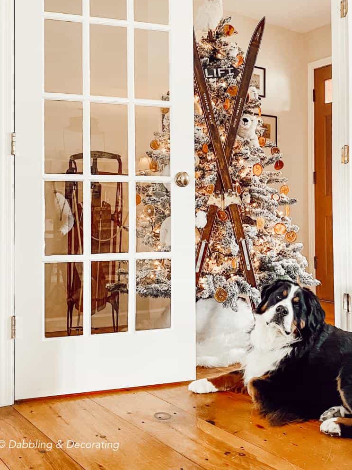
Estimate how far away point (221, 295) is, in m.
3.28
